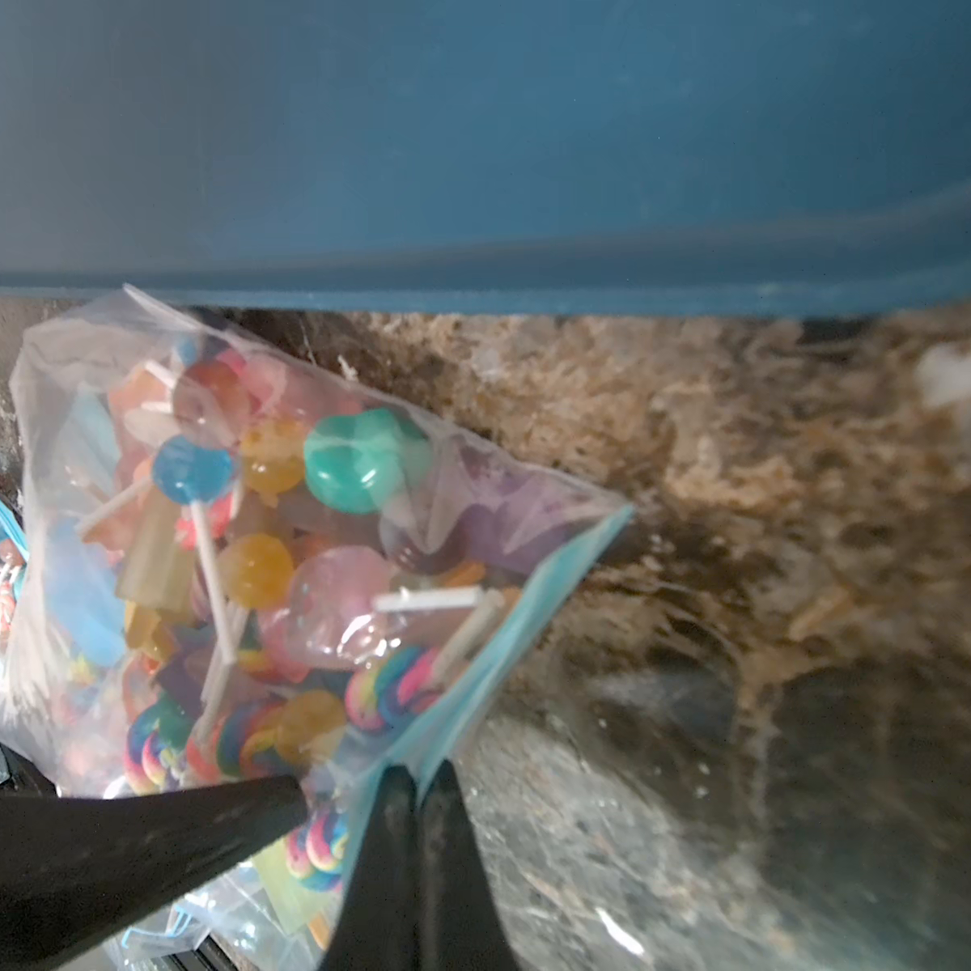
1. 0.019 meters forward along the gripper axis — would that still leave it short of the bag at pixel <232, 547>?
Yep.
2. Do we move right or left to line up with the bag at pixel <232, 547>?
Left.
